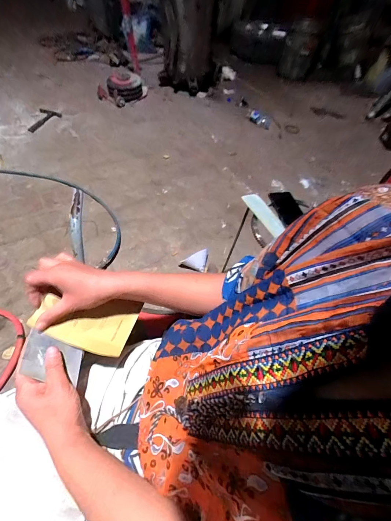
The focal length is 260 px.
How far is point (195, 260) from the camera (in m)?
1.074
